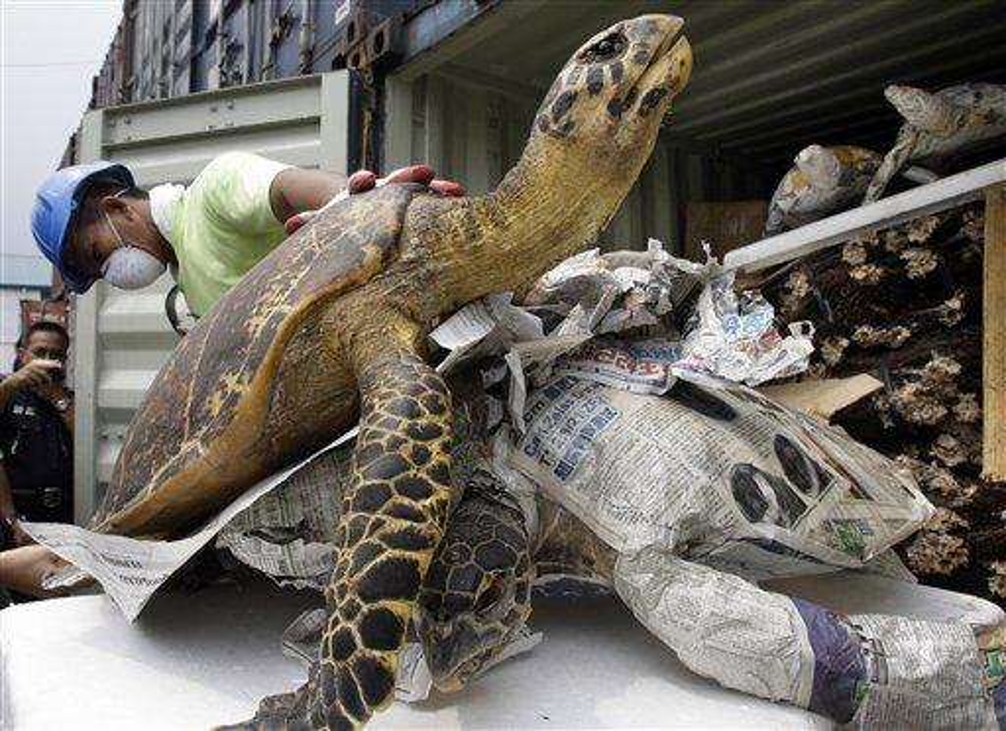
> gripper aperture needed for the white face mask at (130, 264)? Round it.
I'd say 0.1 meters.
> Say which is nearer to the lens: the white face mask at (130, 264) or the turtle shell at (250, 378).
The turtle shell is nearer.
